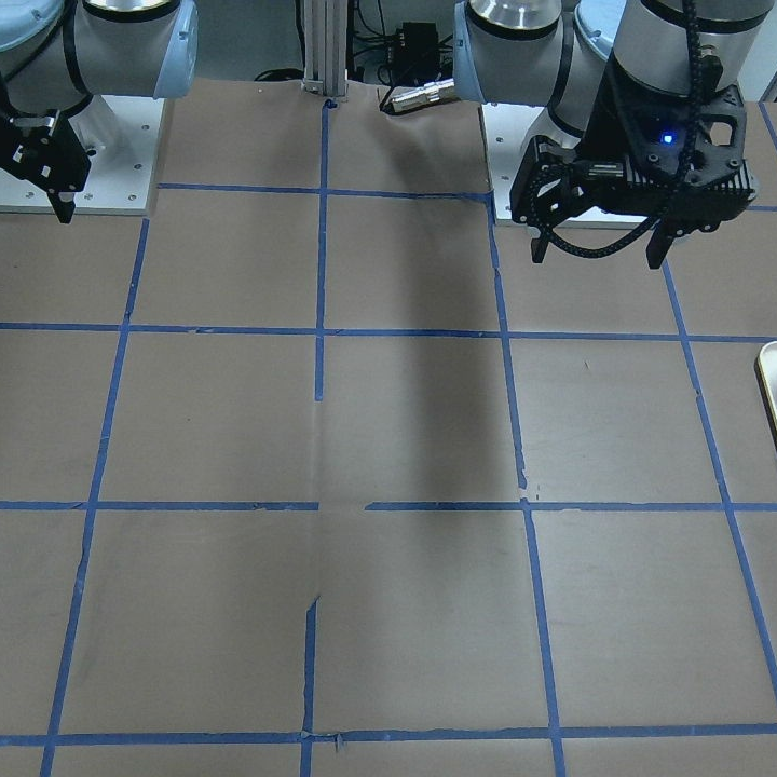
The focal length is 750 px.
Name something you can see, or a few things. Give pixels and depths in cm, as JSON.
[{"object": "aluminium frame post", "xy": [324, 22], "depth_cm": 108.9}]
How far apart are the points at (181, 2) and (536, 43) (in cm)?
43.8
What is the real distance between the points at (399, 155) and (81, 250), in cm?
47.9
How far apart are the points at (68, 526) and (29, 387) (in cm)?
19.1
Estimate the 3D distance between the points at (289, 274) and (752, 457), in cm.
62.8
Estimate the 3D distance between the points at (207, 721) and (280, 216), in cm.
65.8
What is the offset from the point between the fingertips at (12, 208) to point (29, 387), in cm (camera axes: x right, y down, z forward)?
-11.7, 14.7, 28.5
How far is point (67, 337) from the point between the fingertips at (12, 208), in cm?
34.3
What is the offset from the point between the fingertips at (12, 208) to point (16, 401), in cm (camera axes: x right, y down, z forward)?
-12.9, 16.3, 27.6
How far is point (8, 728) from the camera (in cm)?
72.4
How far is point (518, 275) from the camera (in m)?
1.034
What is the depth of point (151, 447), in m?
0.879
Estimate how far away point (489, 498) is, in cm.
86.9
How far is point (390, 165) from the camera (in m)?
1.122
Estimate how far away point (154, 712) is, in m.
0.738
